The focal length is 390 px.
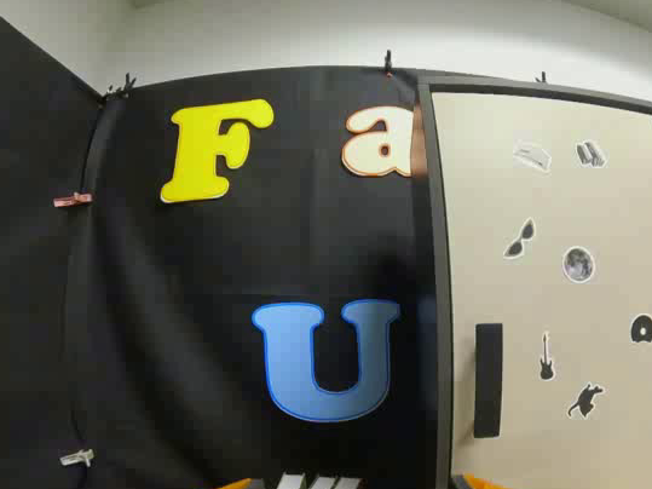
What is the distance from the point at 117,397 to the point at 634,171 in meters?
1.10

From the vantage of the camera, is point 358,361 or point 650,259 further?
point 358,361

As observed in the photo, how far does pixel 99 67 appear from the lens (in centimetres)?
109.6

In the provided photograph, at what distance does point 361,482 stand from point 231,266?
0.59 meters

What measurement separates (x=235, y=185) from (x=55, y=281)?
0.51m

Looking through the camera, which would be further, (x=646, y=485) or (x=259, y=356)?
(x=259, y=356)

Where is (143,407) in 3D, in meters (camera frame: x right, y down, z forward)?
(-0.440, 0.412, 0.760)

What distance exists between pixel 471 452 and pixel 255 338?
22.51 inches

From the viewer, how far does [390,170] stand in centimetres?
96.1

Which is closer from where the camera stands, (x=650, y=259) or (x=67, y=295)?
(x=650, y=259)

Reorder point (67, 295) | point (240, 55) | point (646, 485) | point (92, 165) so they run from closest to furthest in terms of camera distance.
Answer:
point (646, 485)
point (67, 295)
point (92, 165)
point (240, 55)

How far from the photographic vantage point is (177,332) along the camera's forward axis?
0.82 meters

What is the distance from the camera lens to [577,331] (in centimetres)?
37.2

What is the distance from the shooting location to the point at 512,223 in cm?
41.5

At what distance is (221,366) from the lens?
81.6 centimetres

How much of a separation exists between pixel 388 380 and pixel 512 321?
489mm

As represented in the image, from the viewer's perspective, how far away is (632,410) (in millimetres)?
334

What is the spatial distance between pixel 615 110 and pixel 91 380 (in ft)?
3.82

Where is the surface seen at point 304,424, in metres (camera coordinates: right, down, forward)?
(-0.055, 0.454, 0.781)

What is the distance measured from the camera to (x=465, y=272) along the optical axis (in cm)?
41.4

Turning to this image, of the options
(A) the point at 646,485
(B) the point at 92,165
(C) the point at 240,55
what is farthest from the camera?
(C) the point at 240,55

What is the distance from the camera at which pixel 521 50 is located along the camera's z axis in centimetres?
106.8

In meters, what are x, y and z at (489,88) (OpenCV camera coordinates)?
(0.219, -0.256, 0.470)
